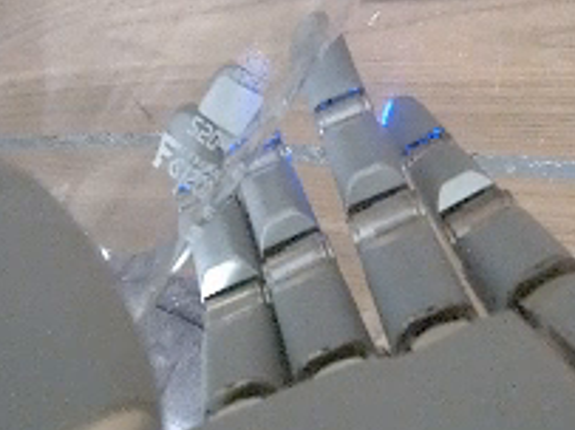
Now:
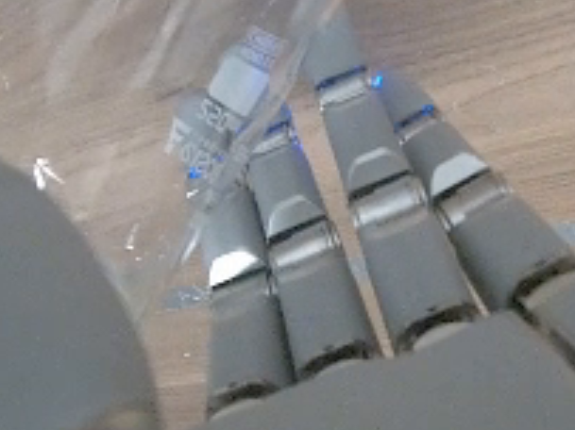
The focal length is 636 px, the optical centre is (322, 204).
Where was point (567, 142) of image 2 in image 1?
out of view
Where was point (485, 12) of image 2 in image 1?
out of view
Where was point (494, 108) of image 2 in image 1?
out of view
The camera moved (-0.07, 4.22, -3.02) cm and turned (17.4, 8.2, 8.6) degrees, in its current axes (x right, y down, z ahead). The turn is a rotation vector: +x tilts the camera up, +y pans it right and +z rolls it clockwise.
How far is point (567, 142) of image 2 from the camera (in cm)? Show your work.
Match in image 1: out of view, so can't triangulate
Depth by eye: about 29.0 cm
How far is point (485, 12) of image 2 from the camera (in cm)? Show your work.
Match in image 1: out of view, so can't triangulate
Depth by eye: about 24.7 cm
